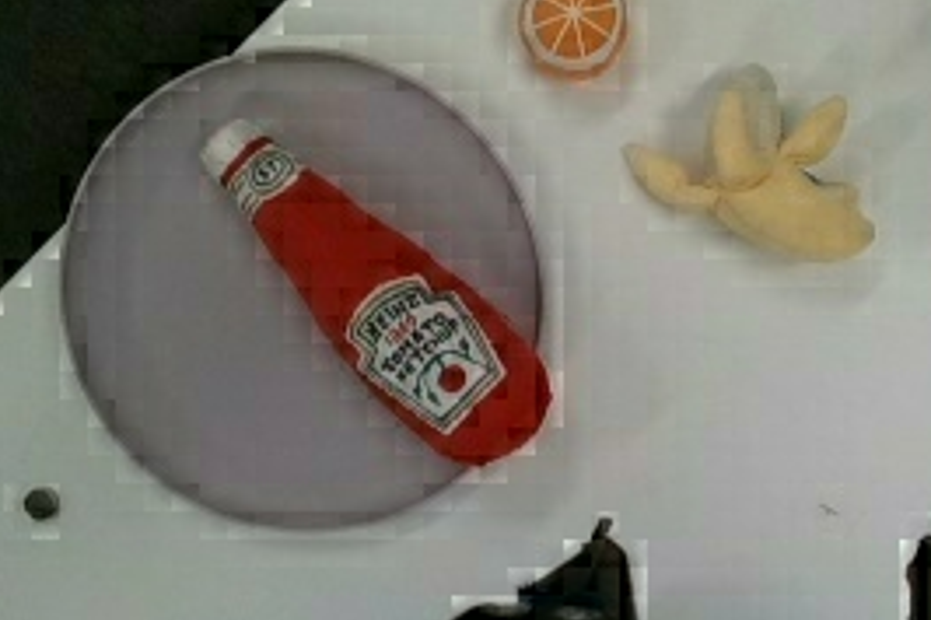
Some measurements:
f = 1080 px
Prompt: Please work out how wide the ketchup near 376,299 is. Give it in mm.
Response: About 58 mm

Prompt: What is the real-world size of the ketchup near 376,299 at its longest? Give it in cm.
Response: About 22.2 cm

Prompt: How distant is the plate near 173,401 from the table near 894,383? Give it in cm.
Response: About 37.9 cm

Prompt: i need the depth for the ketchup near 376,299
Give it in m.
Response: About 0.501 m

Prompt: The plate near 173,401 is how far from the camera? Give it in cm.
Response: About 55.4 cm

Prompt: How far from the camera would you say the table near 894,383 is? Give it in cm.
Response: About 58.2 cm

